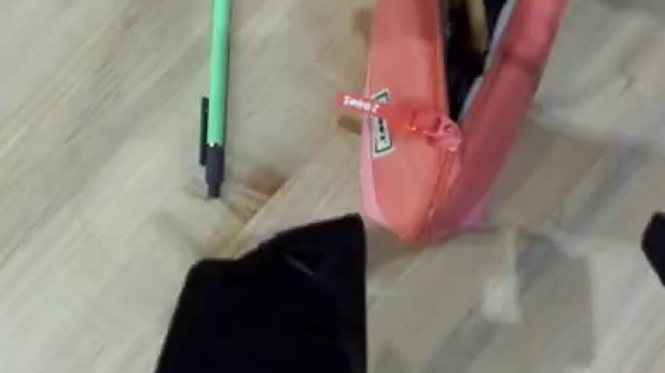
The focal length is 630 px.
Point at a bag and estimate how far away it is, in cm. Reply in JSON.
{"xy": [462, 31], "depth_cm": 36.4}
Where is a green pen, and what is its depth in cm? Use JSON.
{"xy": [213, 156], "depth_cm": 38.5}
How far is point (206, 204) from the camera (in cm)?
39.0
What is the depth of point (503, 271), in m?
0.390
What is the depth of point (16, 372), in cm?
37.2
